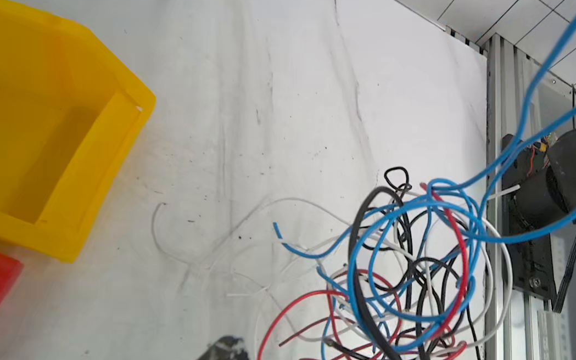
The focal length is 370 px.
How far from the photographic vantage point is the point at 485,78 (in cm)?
49.0

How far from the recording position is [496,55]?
51.0 cm

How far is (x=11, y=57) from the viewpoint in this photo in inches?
11.34

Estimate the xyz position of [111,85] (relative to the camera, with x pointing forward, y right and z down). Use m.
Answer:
(0.289, -0.113, -0.062)

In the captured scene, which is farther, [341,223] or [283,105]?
[283,105]

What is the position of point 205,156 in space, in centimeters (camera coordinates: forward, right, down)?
(34.0, -6.3, -2.0)

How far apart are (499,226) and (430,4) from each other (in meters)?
0.35

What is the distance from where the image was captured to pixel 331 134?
38.1cm

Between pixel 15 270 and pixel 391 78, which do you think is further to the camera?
pixel 391 78

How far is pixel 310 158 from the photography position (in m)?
0.36

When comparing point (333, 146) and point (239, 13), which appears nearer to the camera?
point (333, 146)

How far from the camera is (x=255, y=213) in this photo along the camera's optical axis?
33.3 cm

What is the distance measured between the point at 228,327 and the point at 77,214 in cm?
11.8

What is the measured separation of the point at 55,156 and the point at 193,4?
0.18 m

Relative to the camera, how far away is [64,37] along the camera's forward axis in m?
0.26

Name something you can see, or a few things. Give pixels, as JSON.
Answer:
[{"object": "cables", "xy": [397, 292]}]

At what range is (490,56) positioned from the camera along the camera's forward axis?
521 mm

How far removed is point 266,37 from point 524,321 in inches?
15.62
